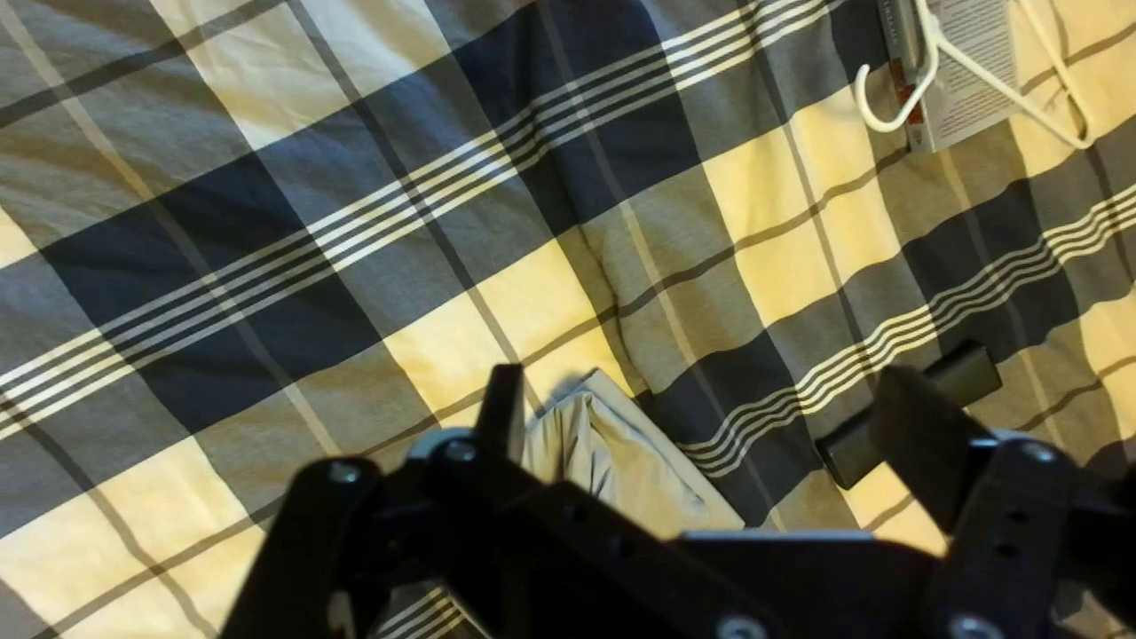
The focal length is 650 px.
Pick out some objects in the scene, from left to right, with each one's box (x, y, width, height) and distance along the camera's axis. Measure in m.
gray folded cloth: [522, 370, 222, 169], 0.530 m
gray box: [879, 0, 140, 153], 0.552 m

